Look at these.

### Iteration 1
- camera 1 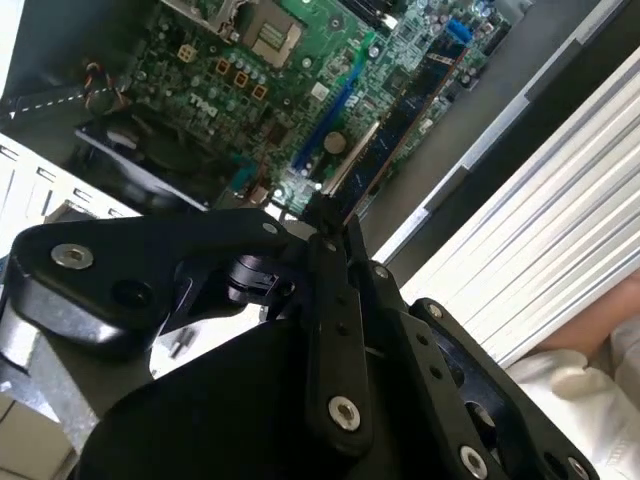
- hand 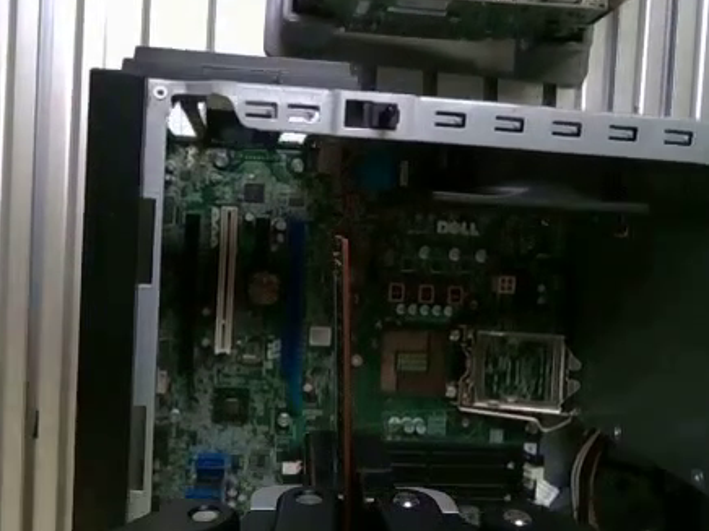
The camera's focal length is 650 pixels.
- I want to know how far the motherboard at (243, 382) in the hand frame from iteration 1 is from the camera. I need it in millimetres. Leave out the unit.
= 387

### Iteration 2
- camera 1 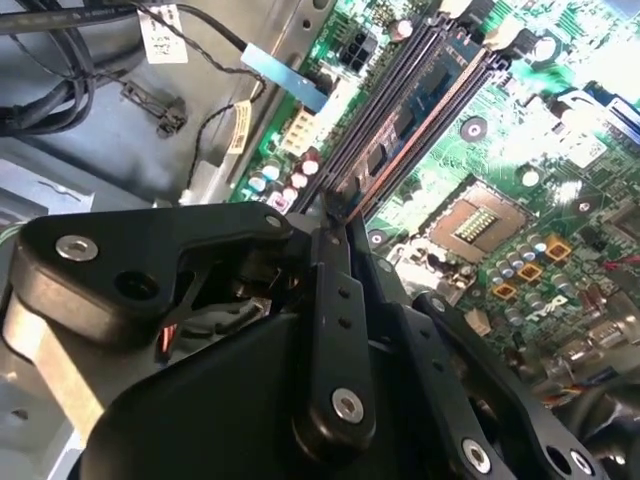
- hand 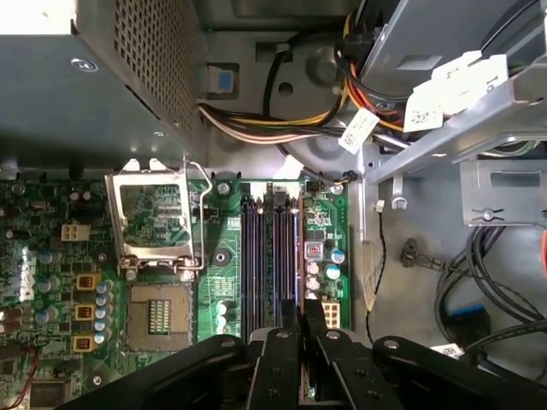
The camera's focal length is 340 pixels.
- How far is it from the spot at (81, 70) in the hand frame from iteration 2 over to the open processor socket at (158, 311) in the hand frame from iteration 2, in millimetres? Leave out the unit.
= 156
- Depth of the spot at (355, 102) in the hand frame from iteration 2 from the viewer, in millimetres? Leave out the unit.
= 188

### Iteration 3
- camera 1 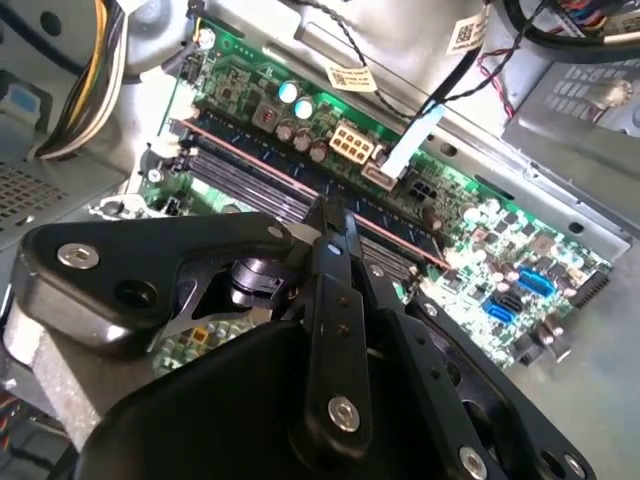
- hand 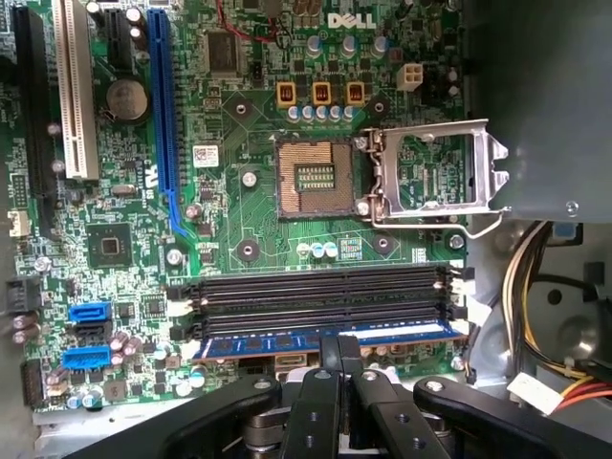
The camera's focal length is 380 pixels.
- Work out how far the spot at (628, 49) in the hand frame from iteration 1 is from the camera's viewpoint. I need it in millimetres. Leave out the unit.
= 431
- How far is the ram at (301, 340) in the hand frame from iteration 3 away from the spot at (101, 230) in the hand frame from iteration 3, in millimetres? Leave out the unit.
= 118
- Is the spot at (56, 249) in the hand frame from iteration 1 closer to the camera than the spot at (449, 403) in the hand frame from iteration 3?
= No
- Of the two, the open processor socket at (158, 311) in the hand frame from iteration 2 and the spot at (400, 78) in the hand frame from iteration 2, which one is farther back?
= open processor socket at (158, 311) in the hand frame from iteration 2
